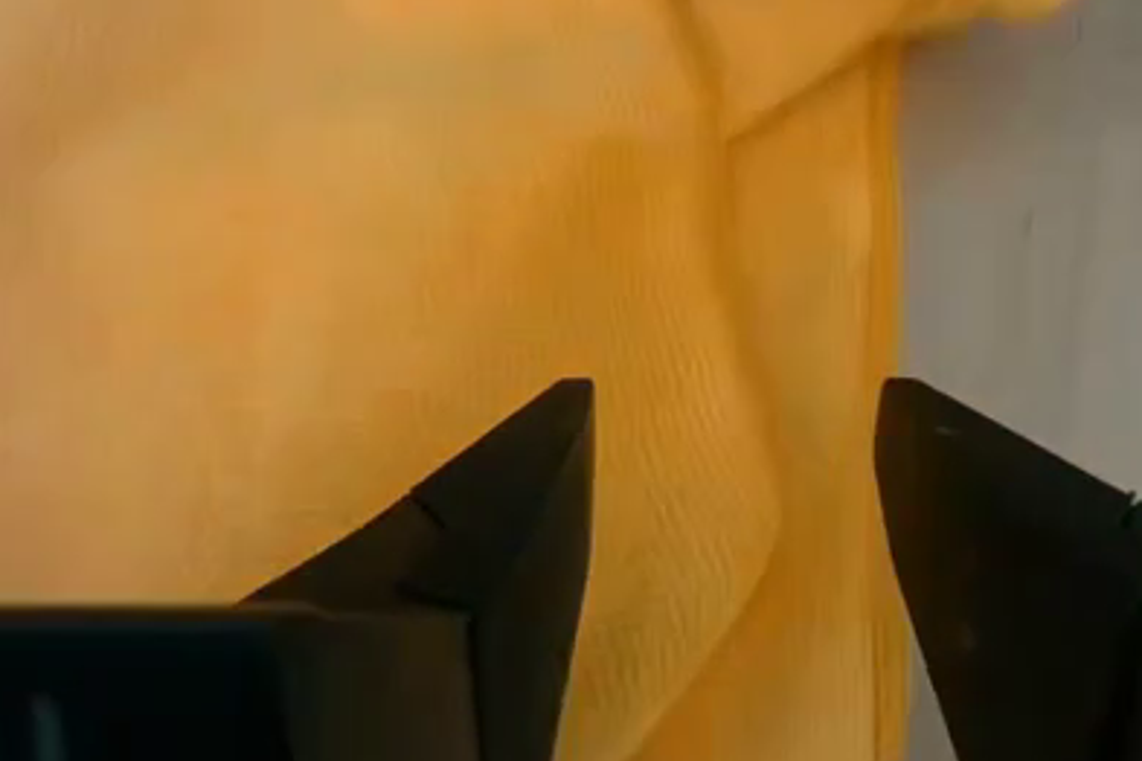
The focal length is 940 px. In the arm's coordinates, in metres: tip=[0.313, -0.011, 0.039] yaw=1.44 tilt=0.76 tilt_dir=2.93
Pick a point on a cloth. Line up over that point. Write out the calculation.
Cloth: pixel (355, 175)
Spot straight below the gripper: (698, 495)
Offset right in the picture ≈ -0.059 m
Offset up in the picture ≈ 0.054 m
Picture right, in the arm's axes = (cos(yaw), sin(yaw)) = (cos(1.44), sin(1.44)) = (0.130, 0.991)
Picture up, in the arm's axes = (-sin(yaw), cos(yaw)) = (-0.991, 0.130)
Move = offset right × picture right + offset up × picture up = -0.059 × (0.130, 0.991) + 0.054 × (-0.991, 0.130) = (-0.061, -0.051) m
Target = tip + move = (0.313, -0.011) + (-0.061, -0.051) = (0.252, -0.062) m
Length of the move = √((-0.061)² + (-0.051)²) = 0.080 m
Lined up already (within 0.02 m)? 0.080 ≥ 0.02, so no
